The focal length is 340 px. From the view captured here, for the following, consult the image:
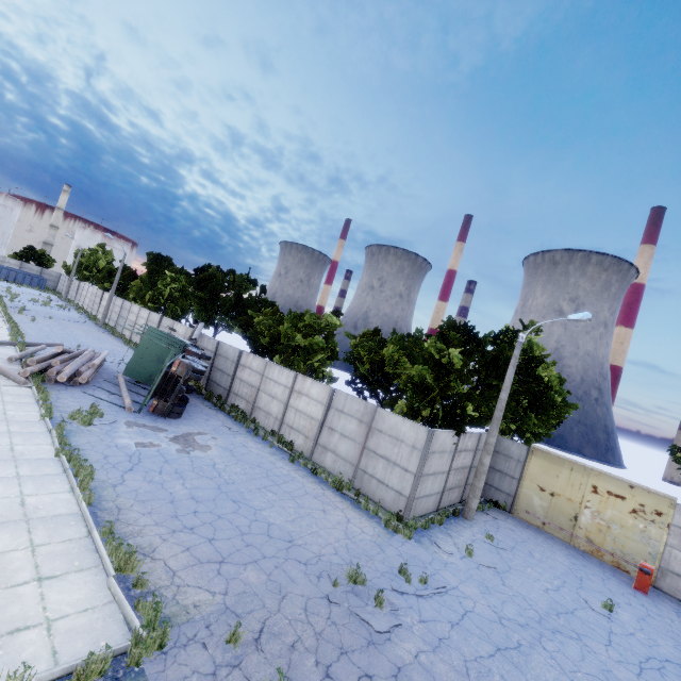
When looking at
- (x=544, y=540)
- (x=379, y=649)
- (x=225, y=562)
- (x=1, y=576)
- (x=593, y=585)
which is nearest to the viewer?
(x=1, y=576)

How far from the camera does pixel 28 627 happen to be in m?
5.33

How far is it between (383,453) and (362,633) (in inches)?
294

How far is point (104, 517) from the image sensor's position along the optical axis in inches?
327

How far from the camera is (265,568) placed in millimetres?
8289

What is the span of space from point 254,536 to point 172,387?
31.3ft

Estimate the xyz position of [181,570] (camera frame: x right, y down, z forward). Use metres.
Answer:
(-3.46, 5.01, 7.41)

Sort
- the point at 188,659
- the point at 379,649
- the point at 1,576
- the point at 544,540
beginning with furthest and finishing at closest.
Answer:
the point at 544,540
the point at 379,649
the point at 1,576
the point at 188,659

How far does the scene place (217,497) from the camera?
10.8 meters

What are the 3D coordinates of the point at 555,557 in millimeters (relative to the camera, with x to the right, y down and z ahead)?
(9210, 9256, 14555)

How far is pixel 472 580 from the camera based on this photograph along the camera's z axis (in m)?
10.7

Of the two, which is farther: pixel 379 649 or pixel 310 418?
pixel 310 418

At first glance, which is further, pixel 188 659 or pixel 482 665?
pixel 482 665

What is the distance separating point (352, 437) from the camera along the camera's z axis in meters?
15.8

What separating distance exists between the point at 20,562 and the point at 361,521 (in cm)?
920

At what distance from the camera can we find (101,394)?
55.5 ft

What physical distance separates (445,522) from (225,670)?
36.5 ft

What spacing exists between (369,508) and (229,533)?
6042mm

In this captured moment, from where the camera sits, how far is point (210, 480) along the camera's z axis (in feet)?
38.5

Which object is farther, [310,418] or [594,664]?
[310,418]

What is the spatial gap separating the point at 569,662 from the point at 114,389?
20.9m

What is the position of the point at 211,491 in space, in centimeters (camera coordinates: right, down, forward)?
(-421, 490, 1108)

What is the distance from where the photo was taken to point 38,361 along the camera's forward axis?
52.2ft
